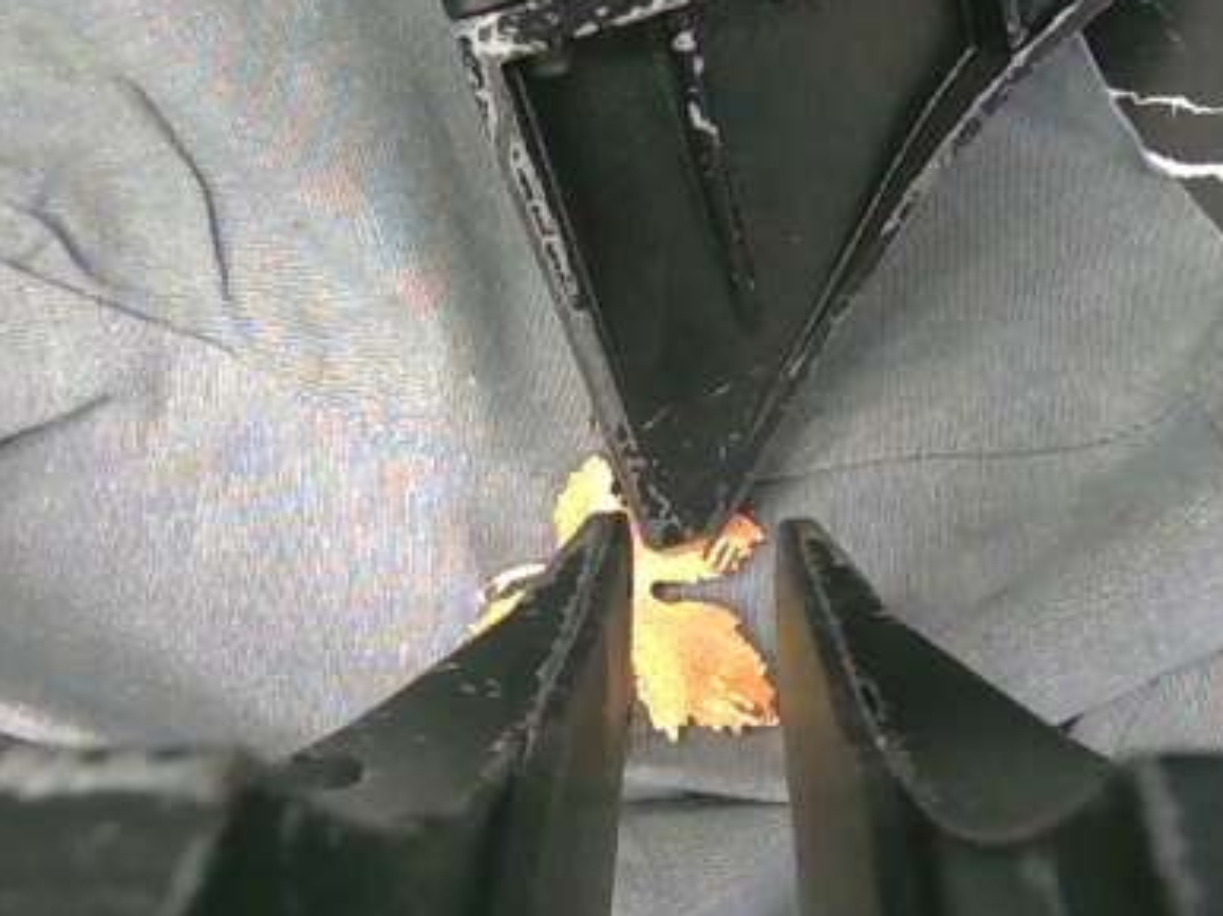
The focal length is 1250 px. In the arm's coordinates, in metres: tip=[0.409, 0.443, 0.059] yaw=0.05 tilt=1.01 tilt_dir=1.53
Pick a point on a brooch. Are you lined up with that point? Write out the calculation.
Brooch: pixel (698, 673)
Spot straight below the gripper: (674, 547)
Error right in the picture ≈ 0.005 m
Error up in the picture ≈ -0.018 m
Picture right, in the arm's axes = (cos(yaw), sin(yaw)) = (cos(0.05), sin(0.05)) = (0.999, 0.050)
Picture up, in the arm's axes = (-sin(yaw), cos(yaw)) = (-0.050, 0.999)
Move = error right × picture right + error up × picture up = 0.005 × (0.999, 0.050) + (-0.018) × (-0.050, 0.999) = (0.006, -0.018) m
New position = tip + move = (0.409, 0.443) + (0.006, -0.018) = (0.415, 0.425) m
Distance to move = √(0.006² + (-0.018)²) = 0.019 m
Lined up (within 0.02 m)? 0.019 < 0.02, so yes
